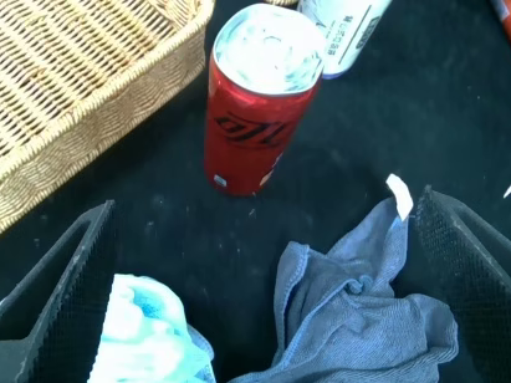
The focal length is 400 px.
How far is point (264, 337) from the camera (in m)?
0.298
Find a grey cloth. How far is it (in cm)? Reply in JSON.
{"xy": [366, 341], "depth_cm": 25.9}
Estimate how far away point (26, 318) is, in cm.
8.1
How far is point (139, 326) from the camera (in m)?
0.204
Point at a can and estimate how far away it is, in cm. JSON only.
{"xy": [266, 61], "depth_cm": 19.0}
